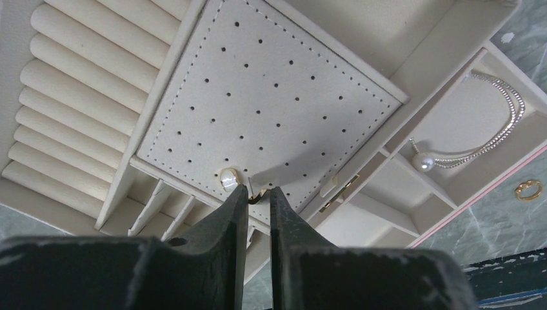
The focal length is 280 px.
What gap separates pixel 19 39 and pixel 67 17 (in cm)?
2.4

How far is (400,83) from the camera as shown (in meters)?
0.141

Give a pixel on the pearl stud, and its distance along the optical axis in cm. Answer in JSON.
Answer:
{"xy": [228, 177], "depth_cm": 15.2}

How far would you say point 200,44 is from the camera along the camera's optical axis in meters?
0.122

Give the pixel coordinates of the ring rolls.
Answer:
(77, 97)

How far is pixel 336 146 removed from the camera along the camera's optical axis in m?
0.143

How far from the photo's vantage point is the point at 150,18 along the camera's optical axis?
4.90 inches

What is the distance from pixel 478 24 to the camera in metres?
0.111

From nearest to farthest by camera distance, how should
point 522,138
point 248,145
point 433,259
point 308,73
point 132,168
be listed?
1. point 433,259
2. point 308,73
3. point 248,145
4. point 132,168
5. point 522,138

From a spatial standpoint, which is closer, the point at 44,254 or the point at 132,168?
the point at 44,254

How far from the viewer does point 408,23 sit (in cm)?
14.1

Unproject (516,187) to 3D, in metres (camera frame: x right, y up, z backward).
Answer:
(0.212, -0.027, -0.240)

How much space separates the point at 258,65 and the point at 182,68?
3.5 cm

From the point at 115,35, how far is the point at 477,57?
7.56 inches

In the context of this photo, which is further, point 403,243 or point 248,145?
point 403,243

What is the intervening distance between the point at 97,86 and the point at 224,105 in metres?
0.067

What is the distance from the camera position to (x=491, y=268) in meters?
0.290

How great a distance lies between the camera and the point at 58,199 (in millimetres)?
172

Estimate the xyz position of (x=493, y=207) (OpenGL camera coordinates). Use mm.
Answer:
(201, -46, -251)
